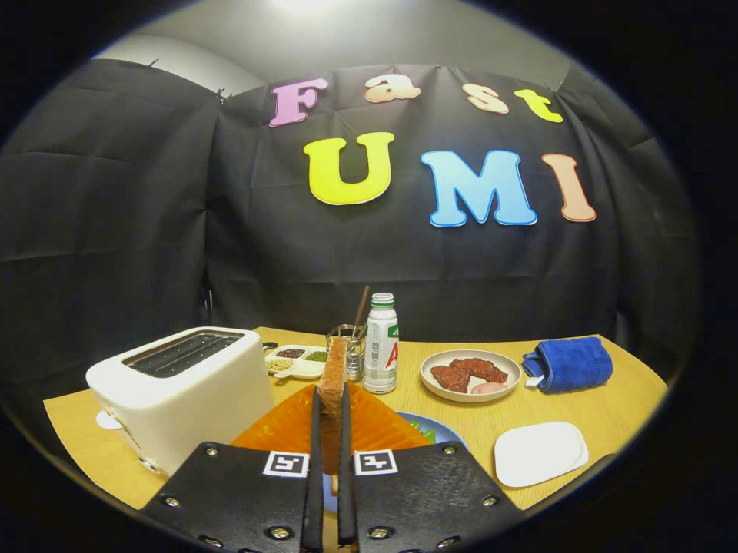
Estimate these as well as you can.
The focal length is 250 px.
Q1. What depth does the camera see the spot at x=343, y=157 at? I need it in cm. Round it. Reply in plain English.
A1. Around 75 cm.

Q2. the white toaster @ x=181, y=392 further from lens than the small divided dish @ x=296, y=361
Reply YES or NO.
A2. NO

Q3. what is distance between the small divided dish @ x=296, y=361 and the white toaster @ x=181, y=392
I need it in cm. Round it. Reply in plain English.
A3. That's roughly 41 cm.

